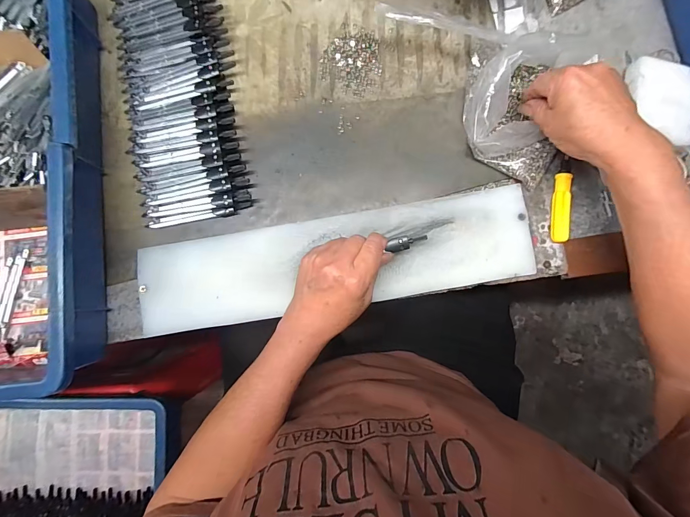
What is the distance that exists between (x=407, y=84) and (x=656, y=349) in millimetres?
333

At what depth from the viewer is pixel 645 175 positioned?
268 mm

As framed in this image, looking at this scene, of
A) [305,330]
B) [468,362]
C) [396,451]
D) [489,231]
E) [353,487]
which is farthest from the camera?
[468,362]

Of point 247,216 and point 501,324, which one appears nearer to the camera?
point 247,216

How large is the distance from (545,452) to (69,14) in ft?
1.786

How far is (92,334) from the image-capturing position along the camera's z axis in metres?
0.338

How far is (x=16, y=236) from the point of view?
37.8cm

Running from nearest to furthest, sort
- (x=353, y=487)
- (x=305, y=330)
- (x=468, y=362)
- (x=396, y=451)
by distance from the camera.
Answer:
(x=353, y=487), (x=396, y=451), (x=305, y=330), (x=468, y=362)

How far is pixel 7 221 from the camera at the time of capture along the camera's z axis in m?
0.373

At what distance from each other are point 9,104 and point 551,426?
1.162 meters

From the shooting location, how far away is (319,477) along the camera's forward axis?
9.79 inches

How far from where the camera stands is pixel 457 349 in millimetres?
439

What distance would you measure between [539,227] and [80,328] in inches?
17.72

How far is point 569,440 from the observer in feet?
2.920

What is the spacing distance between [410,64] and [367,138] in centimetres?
9.5

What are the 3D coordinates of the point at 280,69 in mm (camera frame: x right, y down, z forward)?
(-72, -210, 394)

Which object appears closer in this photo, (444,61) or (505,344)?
(444,61)

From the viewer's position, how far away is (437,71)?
0.384 m

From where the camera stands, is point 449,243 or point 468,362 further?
point 468,362

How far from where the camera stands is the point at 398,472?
9.57 inches

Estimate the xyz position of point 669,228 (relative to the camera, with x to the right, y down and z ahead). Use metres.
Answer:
(0.240, -0.022, 0.262)

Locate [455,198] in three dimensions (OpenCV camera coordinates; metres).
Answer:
(0.113, -0.061, 0.361)

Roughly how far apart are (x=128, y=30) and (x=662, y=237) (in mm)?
544
